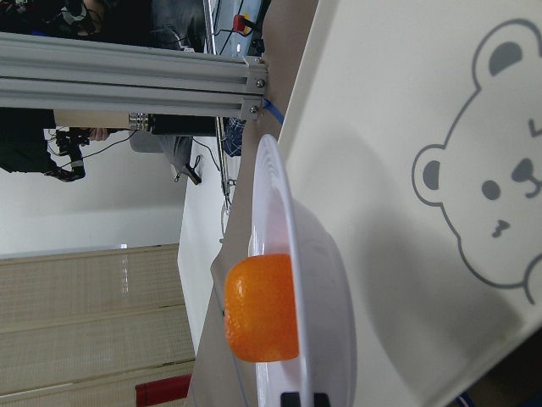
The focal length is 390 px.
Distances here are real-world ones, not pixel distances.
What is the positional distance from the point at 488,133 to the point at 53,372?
6.480 ft

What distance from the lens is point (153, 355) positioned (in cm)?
184.7

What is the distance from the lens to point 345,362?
0.162 m

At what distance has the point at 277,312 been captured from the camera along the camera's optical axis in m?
0.188

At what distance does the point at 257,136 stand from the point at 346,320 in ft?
1.102

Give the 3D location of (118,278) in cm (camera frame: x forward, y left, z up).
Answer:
(214.2, 84.2, -41.7)

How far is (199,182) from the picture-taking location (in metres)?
1.216

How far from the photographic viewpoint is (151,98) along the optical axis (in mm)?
416

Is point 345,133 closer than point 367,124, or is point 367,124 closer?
point 367,124

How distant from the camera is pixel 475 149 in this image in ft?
0.663

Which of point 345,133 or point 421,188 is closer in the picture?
point 421,188

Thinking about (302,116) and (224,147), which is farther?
(224,147)

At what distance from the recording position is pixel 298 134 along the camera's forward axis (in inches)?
15.00

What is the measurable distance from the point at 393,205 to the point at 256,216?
0.325ft

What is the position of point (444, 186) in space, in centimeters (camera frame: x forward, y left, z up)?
(22.2, -9.8, 0.9)

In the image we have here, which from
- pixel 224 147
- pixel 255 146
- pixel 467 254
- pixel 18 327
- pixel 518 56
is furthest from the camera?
pixel 18 327

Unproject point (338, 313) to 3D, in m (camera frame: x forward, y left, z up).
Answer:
(0.168, -0.028, -0.048)

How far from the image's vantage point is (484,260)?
0.200 metres

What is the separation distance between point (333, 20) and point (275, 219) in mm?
174

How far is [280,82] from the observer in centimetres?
41.2

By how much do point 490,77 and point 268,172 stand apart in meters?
0.129

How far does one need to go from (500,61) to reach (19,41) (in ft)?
1.247

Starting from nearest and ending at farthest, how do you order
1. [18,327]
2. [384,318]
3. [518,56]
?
[518,56] → [384,318] → [18,327]
